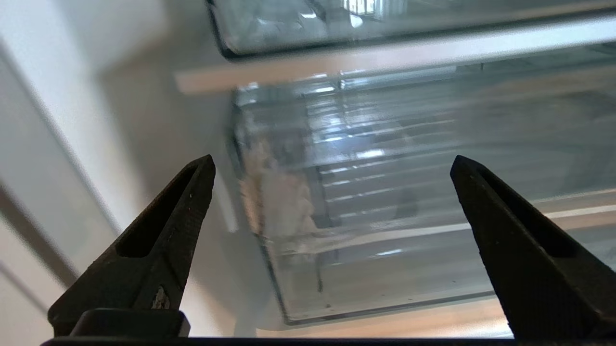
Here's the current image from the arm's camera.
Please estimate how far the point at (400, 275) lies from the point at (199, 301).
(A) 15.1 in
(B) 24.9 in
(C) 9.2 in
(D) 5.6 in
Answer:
D
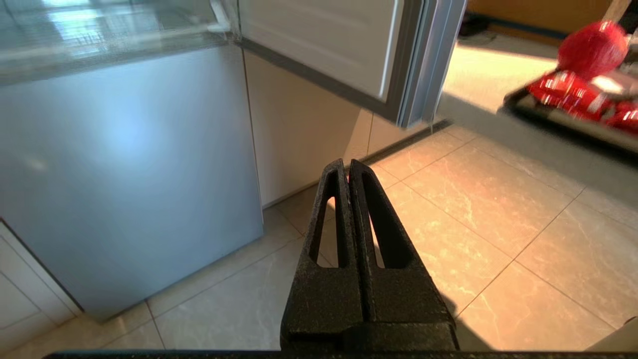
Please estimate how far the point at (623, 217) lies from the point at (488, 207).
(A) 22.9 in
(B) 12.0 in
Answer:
A
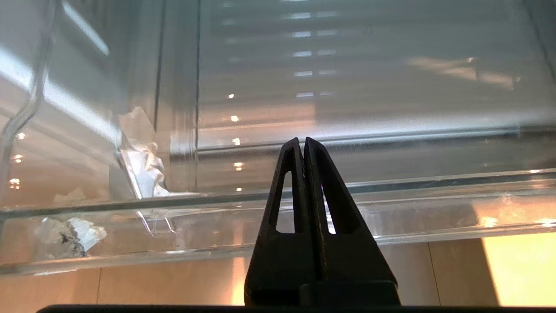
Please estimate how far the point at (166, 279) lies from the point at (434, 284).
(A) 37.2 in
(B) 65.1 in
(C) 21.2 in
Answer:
A
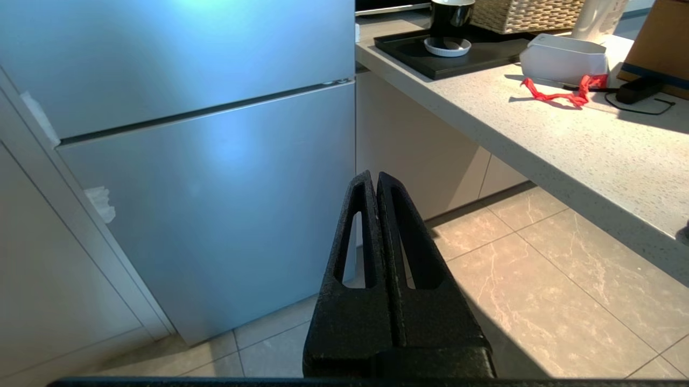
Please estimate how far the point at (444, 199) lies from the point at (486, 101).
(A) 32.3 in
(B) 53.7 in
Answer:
A
